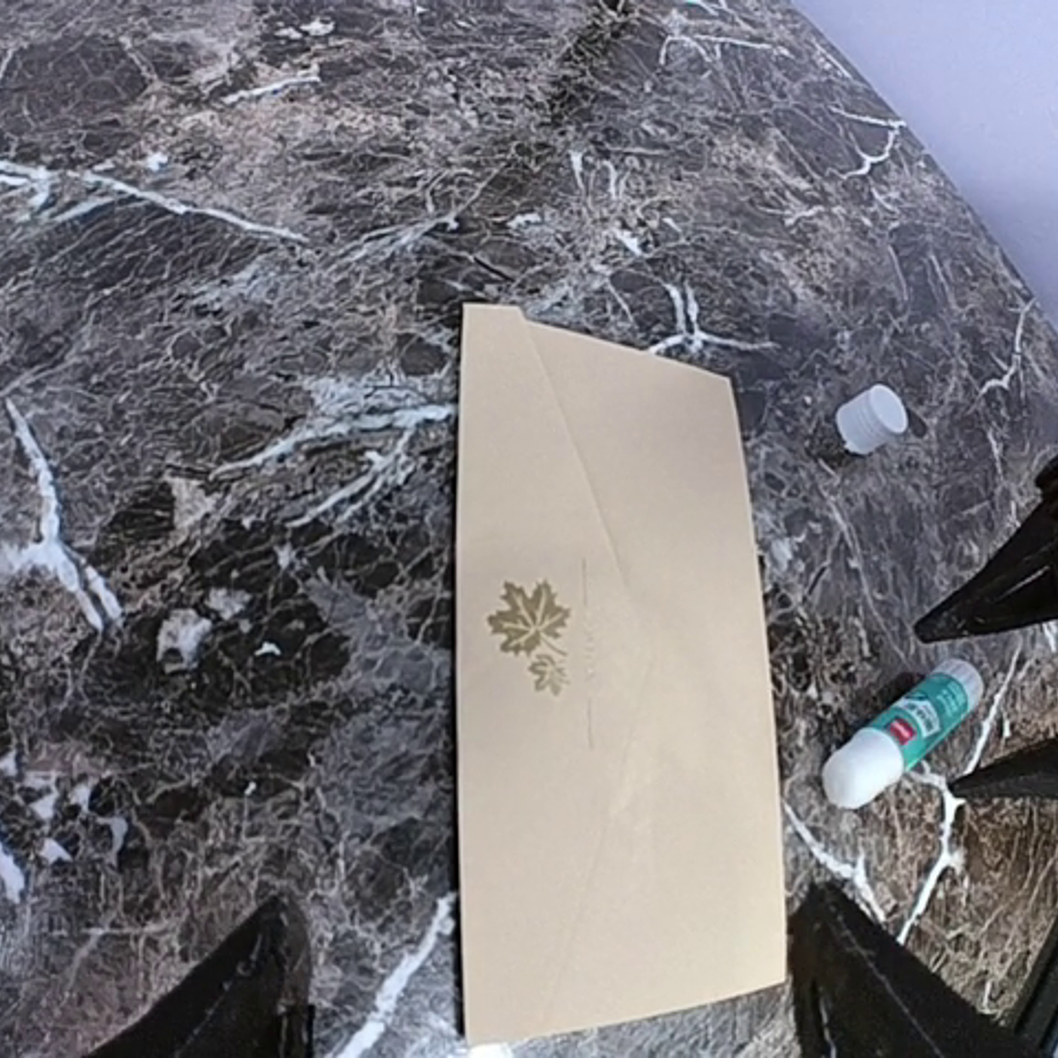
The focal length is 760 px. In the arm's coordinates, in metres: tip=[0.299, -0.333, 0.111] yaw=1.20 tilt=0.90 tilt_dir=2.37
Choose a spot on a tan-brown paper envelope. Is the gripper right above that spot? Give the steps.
Tan-brown paper envelope: at (622, 893)
Spot straight below the gripper: (382, 883)
Gap right in the image ≈ 0.068 m
Gap up in the image ≈ -0.005 m
Image right, in the arm's axes = (cos(yaw), sin(yaw)) = (cos(1.20), sin(1.20)) = (0.362, 0.932)
Image up, in the arm's axes = (-sin(yaw), cos(yaw)) = (-0.932, 0.362)
Move = gap right · image right + gap up · image up = 0.068 · (0.362, 0.932) + (-0.005) · (-0.932, 0.362) = (0.029, 0.062) m
New position = tip + move = (0.299, -0.333) + (0.029, 0.062) = (0.328, -0.271) m
Length of the move = √(0.029² + 0.062²) = 0.068 m
Lined up (within 0.02 m)? 0.068 ≥ 0.02, so no
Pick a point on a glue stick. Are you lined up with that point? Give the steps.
Glue stick: at (871, 761)
Spot straight below the gripper: (382, 883)
Gap right in the image ≈ 0.157 m
Gap up in the image ≈ 0.030 m
Image right, in the arm's axes = (cos(yaw), sin(yaw)) = (cos(1.20), sin(1.20)) = (0.362, 0.932)
Image up, in the arm's axes = (-sin(yaw), cos(yaw)) = (-0.932, 0.362)
Move = gap right · image right + gap up · image up = 0.157 · (0.362, 0.932) + 0.030 · (-0.932, 0.362) = (0.029, 0.157) m
New position = tip + move = (0.299, -0.333) + (0.029, 0.157) = (0.328, -0.176) m
Length of the move = √(0.029² + 0.157²) = 0.160 m
Lined up (within 0.02 m)? 0.160 ≥ 0.02, so no
